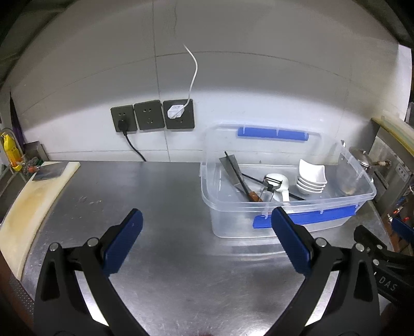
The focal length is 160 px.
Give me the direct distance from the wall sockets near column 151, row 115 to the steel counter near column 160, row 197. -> The distance is about 24.1cm.
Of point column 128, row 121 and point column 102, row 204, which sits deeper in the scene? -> Probably point column 128, row 121.
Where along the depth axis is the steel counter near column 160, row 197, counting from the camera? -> Maybe 41.9cm.
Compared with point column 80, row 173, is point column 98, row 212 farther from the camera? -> no
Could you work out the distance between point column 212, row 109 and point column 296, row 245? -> Just about 41.4cm.
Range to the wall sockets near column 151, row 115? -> About 43.8cm.
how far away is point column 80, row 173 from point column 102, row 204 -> It comes to 24.4cm.
